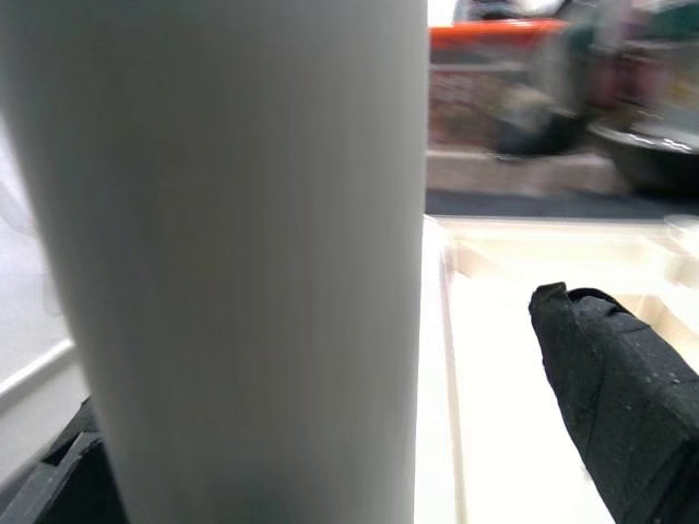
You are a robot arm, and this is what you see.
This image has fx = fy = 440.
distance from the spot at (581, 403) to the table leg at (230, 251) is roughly 2.7in
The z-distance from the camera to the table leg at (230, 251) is 1.6in.
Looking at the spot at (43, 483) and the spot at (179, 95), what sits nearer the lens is the spot at (179, 95).
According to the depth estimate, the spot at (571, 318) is 3.3in from the camera.
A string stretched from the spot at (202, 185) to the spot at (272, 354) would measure 0.7in.
